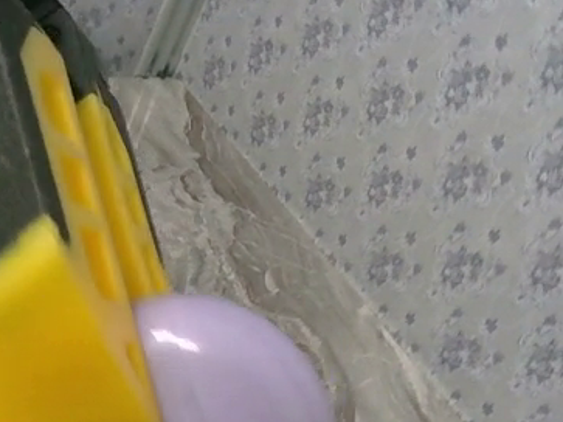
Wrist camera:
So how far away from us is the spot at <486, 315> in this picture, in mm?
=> 600 mm
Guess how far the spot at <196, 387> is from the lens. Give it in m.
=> 0.086 m
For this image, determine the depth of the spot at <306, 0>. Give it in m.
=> 0.700 m
